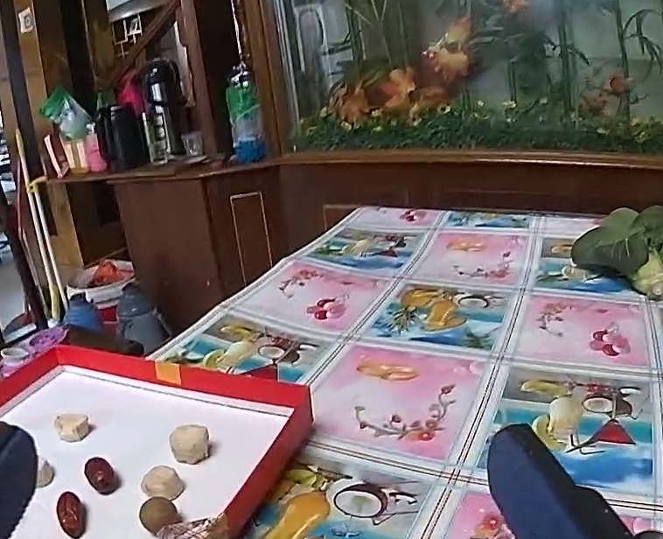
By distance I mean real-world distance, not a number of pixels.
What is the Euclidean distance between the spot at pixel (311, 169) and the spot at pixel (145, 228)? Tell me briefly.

Just about 0.63m.

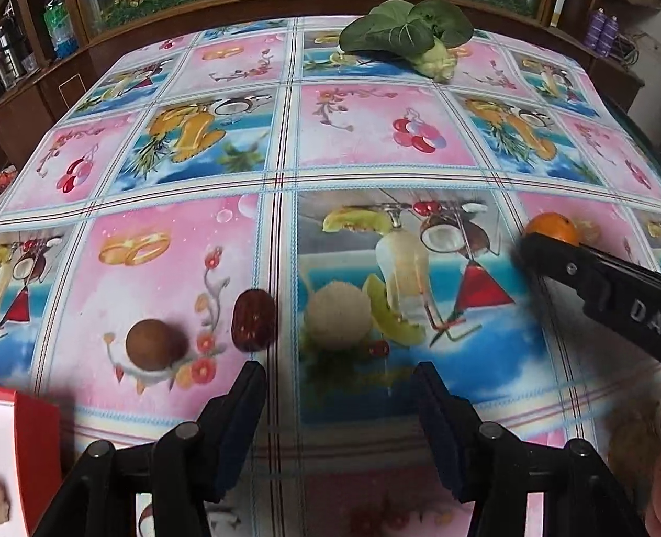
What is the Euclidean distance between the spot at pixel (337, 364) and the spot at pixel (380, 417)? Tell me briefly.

Just about 0.03m.

